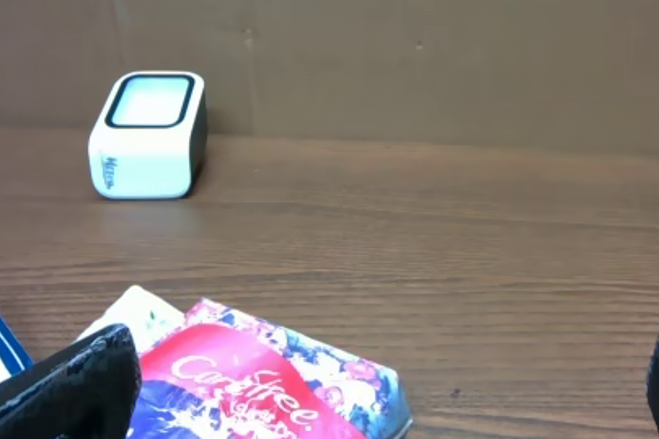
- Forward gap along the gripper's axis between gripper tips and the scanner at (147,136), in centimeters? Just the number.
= 37.0
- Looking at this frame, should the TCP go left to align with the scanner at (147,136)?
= yes
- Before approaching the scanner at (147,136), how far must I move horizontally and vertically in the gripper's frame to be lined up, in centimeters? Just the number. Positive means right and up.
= (-22.2, -10.6)
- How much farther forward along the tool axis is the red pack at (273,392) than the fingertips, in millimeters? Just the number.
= 95
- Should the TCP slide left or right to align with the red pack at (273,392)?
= left
